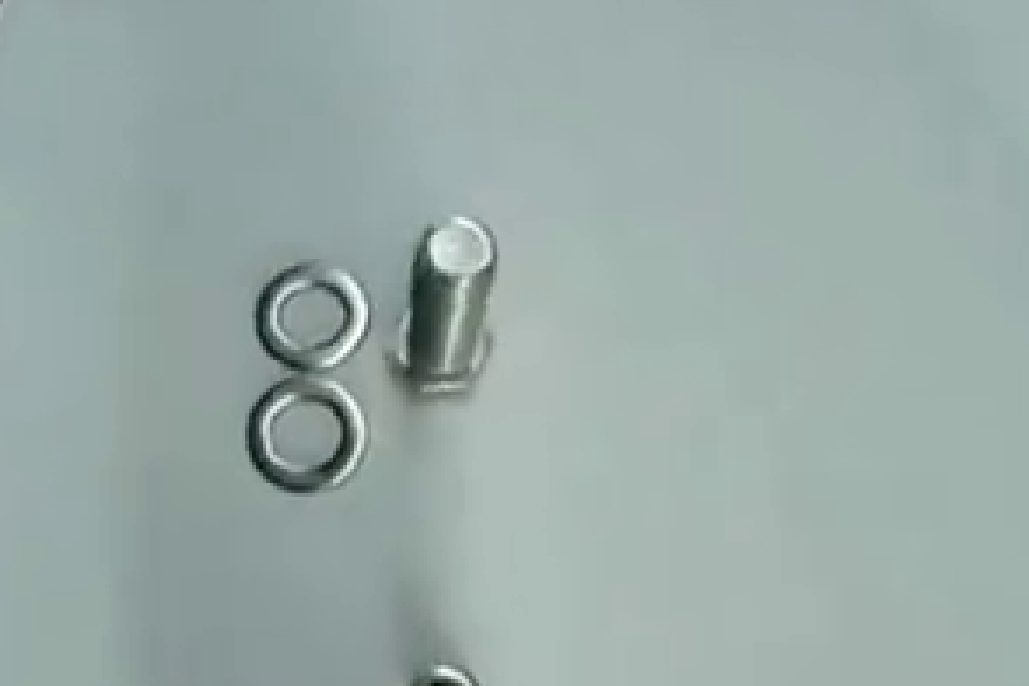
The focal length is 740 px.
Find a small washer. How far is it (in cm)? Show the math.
Pixel: (306, 278)
Edges: (257, 316), (369, 316)
Size in pixels = 369 − 257 = 112 px
Real size ≈ 3.6 cm
Distance from the camera = focal length × real size ÷ size in pixels = 740 × 3.6 ÷ 112 = 23.8 cm
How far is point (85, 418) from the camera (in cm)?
21.7
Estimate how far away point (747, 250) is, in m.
0.254
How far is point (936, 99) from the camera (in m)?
0.298
